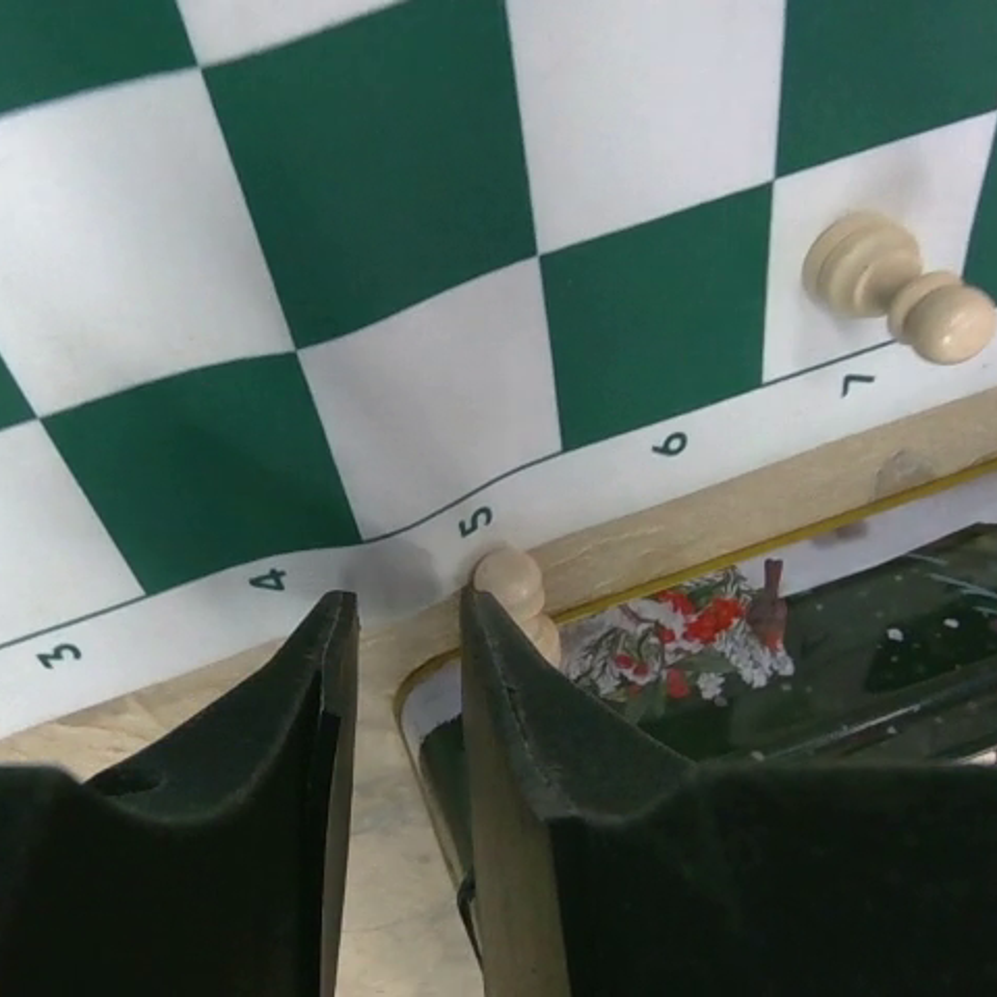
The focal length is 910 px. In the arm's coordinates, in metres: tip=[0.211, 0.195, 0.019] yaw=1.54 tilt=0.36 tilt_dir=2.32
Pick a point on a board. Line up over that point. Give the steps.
Board: at (92, 322)
Spot straight below the gripper: (393, 568)
Error right in the image: about -0.040 m
Error up in the image: about 0.052 m
Image right, in the arm's axes = (cos(yaw), sin(yaw)) = (cos(1.54), sin(1.54)) = (0.031, 1.000)
Image up, in the arm's axes = (-sin(yaw), cos(yaw)) = (-1.000, 0.031)
Move = error right * image right + error up * image up = -0.040 * (0.031, 1.000) + 0.052 * (-1.000, 0.031) = (-0.053, -0.038) m
New position = tip + move = (0.211, 0.195) + (-0.053, -0.038) = (0.158, 0.157) m
Length of the move = sqrt((-0.053)^2 + (-0.038)^2) = 0.065 m
Lined up to begin with (within 0.02 m)? 0.065 >= 0.02, so no
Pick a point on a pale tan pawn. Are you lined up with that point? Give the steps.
Pale tan pawn: at (869, 281)
Spot straight below the gripper: (393, 568)
Error right in the image: about 0.072 m
Error up in the image: about 0.049 m
Image right, in the arm's axes = (cos(yaw), sin(yaw)) = (cos(1.54), sin(1.54)) = (0.031, 1.000)
Image up, in the arm's axes = (-sin(yaw), cos(yaw)) = (-1.000, 0.031)
Move = error right * image right + error up * image up = 0.072 * (0.031, 1.000) + 0.049 * (-1.000, 0.031) = (-0.047, 0.074) m
New position = tip + move = (0.211, 0.195) + (-0.047, 0.074) = (0.164, 0.269) m
Length of the move = sqrt((-0.047)^2 + 0.074^2) = 0.088 m
Lined up (within 0.02 m)? 0.088 >= 0.02, so no
